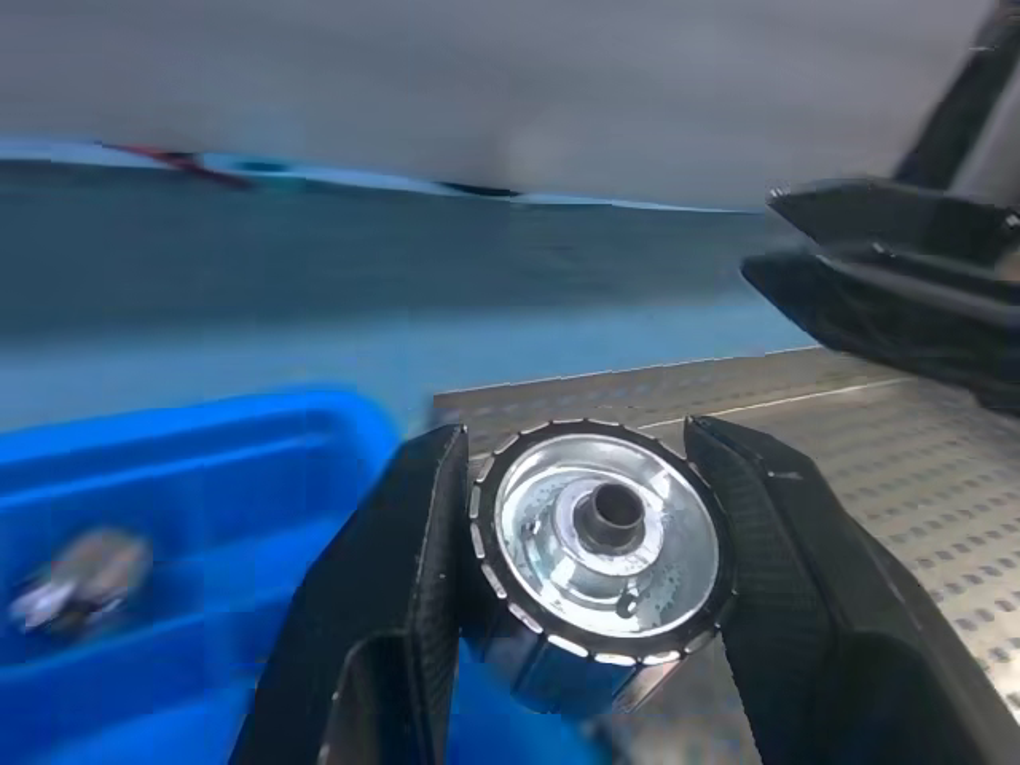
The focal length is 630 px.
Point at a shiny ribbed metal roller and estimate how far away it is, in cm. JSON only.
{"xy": [600, 577], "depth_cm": 8.0}
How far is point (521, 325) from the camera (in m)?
0.407
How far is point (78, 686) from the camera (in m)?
0.155
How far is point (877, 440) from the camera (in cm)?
37.2
